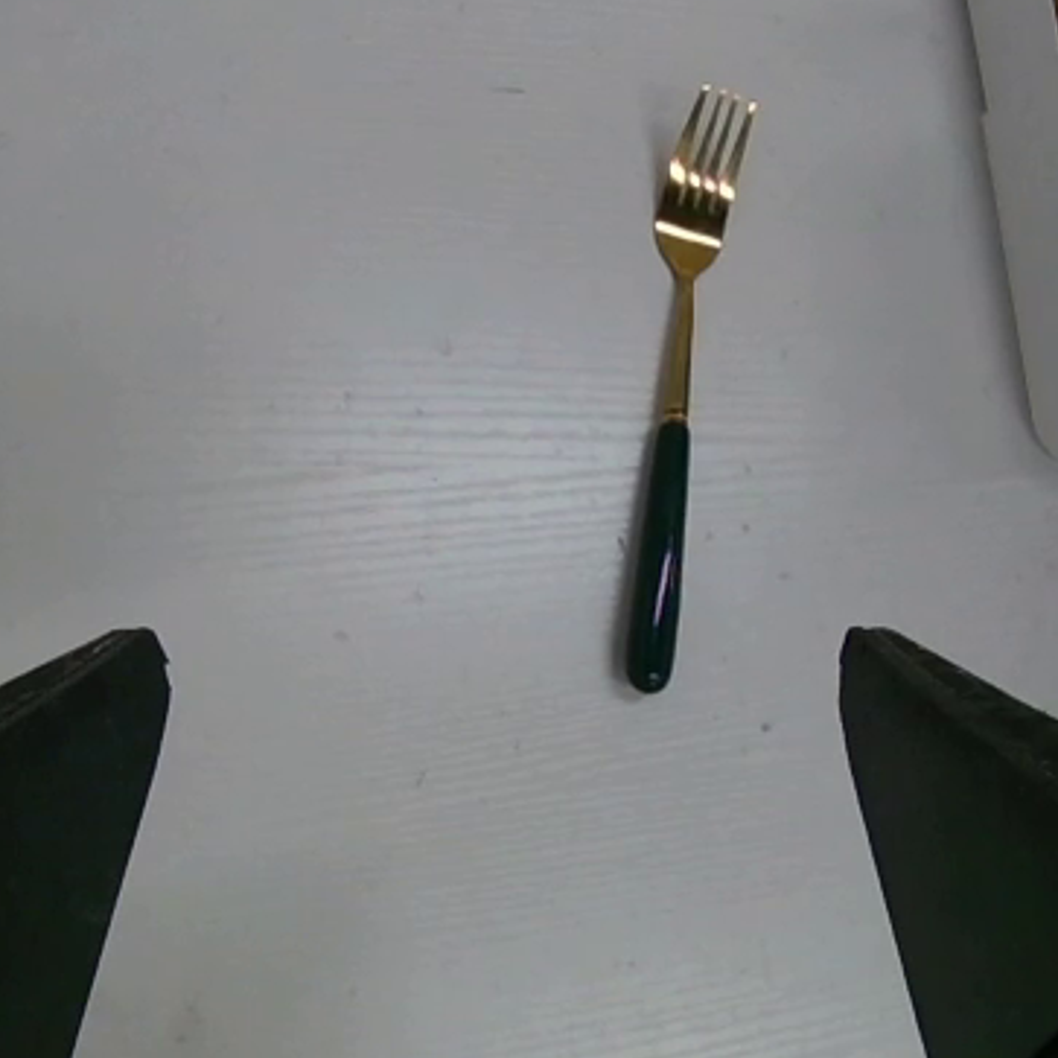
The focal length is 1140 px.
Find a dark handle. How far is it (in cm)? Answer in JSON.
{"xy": [663, 526], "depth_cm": 34.5}
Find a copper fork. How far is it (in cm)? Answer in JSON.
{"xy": [709, 155], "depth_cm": 37.9}
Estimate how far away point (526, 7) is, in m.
0.366
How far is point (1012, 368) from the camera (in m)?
0.410
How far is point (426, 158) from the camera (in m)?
0.346
